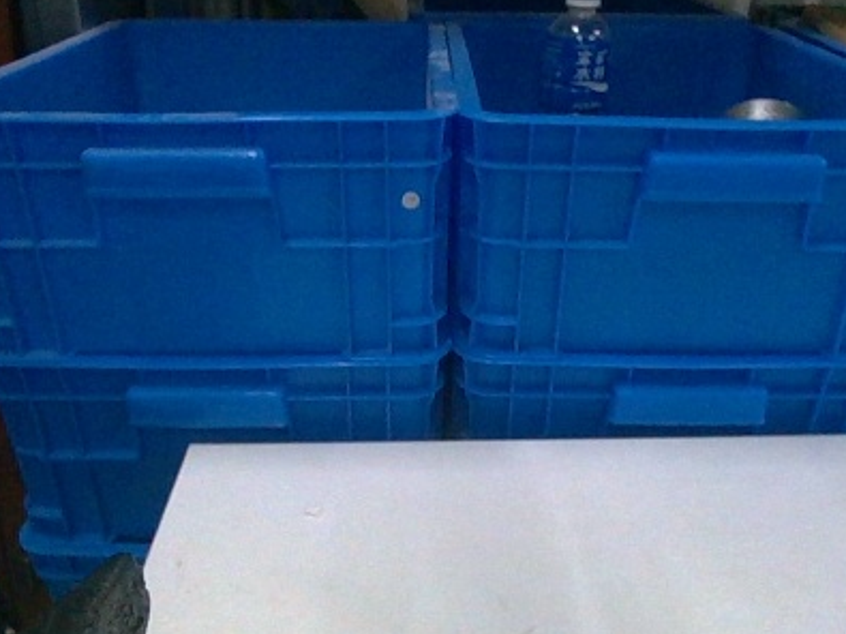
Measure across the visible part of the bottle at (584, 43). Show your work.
Physical size: about 5.2 cm
Opposite edges: (549, 43), (607, 43)
Apparent size = 607 - 549 = 58 px
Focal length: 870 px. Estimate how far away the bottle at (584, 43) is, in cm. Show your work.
Depth = focal length * physical size / apparent size = 870 * 5.2 / 58 = 78.0 cm
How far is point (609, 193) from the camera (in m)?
0.518
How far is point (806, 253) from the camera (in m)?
0.542
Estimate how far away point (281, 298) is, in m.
0.541
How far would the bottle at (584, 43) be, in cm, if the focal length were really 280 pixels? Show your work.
Depth = focal length * physical size / apparent size = 280 * 5.2 / 58 = 25.1 cm
